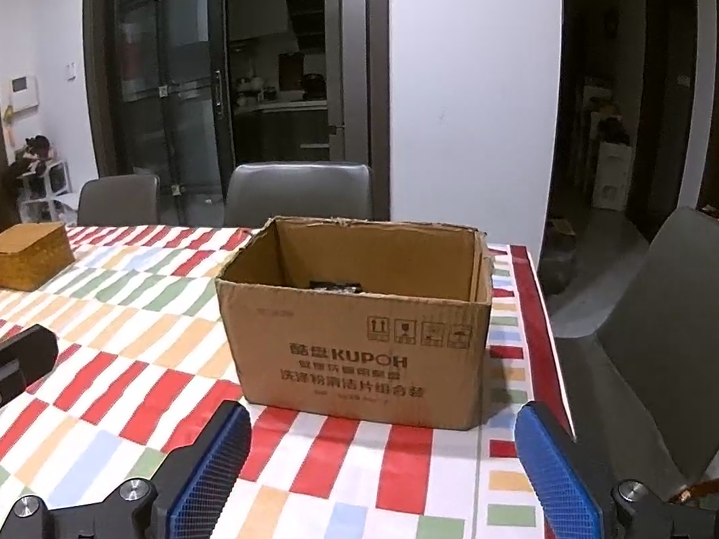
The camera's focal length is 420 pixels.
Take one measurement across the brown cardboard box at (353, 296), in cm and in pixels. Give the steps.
True size ≈ 20.4 cm
Edges: (344, 416), (359, 221)
Size in the image = sqrt((359 - 344)^2 + (416 - 221)^2) = 196 px
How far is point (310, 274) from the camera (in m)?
0.48
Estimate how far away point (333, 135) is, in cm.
173.7
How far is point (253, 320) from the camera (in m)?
0.35
